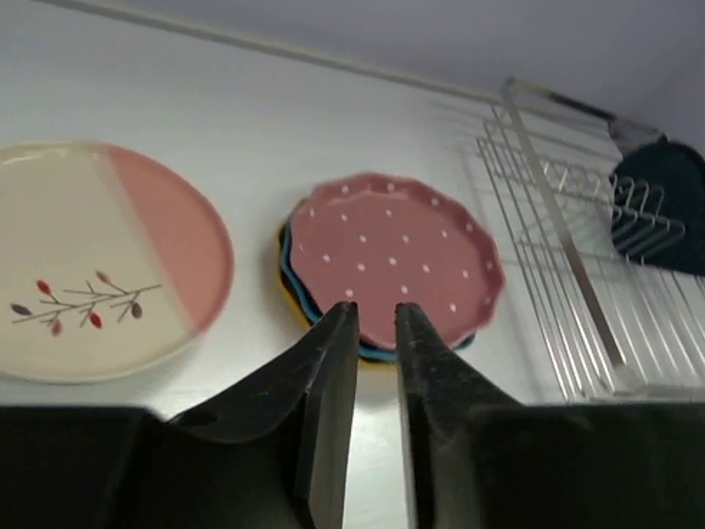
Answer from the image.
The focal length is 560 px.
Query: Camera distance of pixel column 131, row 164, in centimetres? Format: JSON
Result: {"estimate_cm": 47.5}
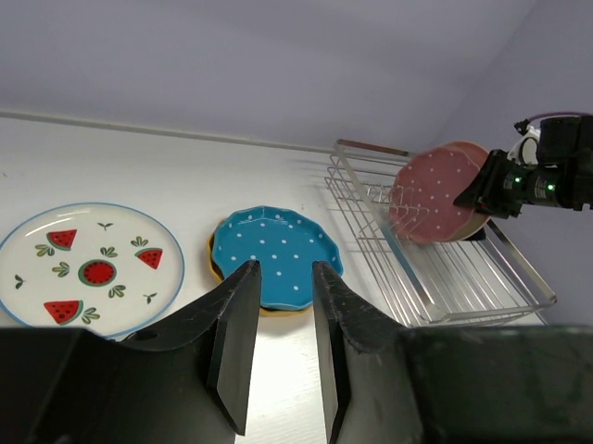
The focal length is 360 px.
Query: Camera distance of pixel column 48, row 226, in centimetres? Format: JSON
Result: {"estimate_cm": 45.5}
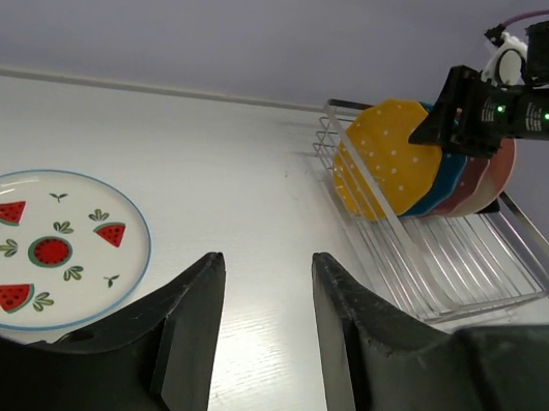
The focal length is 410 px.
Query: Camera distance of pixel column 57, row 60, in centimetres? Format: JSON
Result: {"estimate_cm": 64.6}
